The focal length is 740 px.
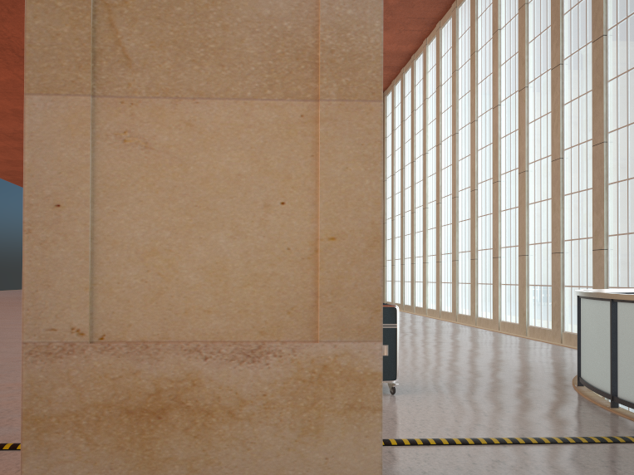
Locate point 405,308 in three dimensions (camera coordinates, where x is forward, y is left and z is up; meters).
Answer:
(52.81, -6.36, -5.10)

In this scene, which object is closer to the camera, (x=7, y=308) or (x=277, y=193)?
(x=277, y=193)

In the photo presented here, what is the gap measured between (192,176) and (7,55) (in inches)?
1986

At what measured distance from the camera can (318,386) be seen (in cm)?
621

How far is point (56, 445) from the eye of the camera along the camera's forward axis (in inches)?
235

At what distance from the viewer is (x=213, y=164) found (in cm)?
625

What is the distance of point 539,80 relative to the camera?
98.8ft

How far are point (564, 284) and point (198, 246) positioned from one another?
2354cm

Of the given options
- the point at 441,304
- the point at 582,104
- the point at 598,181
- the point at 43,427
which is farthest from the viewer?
the point at 441,304

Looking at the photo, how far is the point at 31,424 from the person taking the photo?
5948mm

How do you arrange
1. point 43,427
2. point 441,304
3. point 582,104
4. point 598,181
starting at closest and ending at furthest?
point 43,427 < point 598,181 < point 582,104 < point 441,304

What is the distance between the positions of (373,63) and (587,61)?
72.2 ft

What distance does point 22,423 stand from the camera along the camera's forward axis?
5.94 meters

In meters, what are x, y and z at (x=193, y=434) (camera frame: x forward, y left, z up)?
(6.08, 1.04, -1.66)

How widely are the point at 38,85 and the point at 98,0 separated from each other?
0.88 m

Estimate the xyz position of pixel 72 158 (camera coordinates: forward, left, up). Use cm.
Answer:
(610, 204, 66)

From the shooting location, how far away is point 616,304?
11.4m

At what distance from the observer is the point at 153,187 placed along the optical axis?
619 centimetres

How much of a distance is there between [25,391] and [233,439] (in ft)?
5.80

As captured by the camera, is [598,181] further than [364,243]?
Yes

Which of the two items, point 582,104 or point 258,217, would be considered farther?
point 582,104

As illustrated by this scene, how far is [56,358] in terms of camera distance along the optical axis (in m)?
6.00

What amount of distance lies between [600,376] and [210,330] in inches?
318
